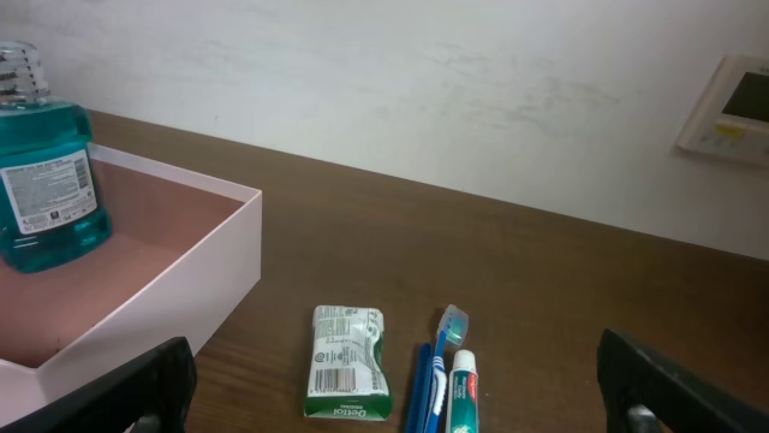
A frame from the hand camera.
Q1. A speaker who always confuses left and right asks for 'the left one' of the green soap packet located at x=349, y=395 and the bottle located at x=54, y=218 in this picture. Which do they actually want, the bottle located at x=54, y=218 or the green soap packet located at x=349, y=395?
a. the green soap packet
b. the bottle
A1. a

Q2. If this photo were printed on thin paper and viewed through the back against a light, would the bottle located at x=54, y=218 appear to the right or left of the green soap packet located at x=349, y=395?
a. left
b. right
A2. b

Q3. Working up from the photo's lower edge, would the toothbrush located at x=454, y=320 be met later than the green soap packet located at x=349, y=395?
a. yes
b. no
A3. a

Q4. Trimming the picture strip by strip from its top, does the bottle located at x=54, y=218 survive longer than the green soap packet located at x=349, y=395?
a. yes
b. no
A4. b

